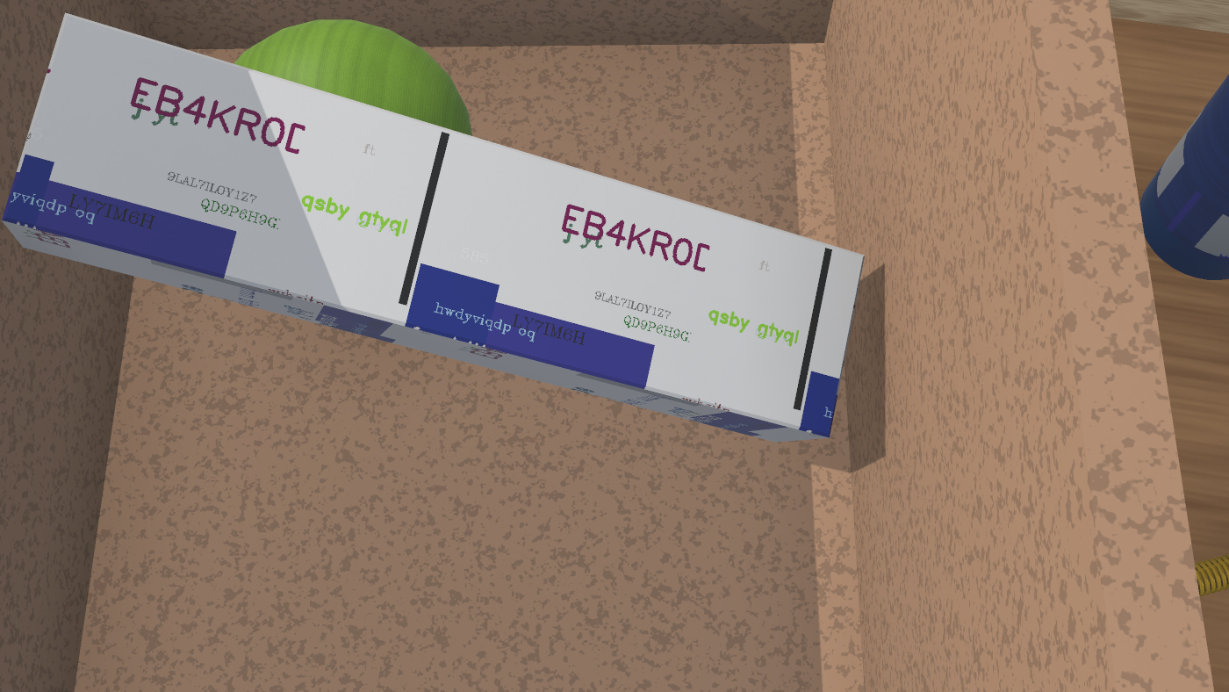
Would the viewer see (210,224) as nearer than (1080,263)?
No

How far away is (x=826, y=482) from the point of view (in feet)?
1.372

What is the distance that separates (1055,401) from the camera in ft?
0.689

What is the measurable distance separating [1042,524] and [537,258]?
14.9cm

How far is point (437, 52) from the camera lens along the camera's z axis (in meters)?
0.478

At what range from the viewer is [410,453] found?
0.425 m

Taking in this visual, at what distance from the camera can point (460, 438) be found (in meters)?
0.426

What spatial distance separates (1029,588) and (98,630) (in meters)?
0.292

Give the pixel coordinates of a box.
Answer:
(427, 237)

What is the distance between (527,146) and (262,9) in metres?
0.101

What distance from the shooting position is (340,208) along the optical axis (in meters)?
0.315

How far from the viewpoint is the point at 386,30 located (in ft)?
1.256

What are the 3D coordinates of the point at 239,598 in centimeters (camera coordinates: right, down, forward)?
(-11.4, 7.7, 40.9)

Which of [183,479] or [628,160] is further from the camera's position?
[628,160]

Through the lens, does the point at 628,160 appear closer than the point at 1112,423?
No

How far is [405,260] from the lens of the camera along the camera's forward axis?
318mm

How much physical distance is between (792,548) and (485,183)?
0.157 metres

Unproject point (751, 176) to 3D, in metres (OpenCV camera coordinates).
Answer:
(0.047, -0.057, 0.457)
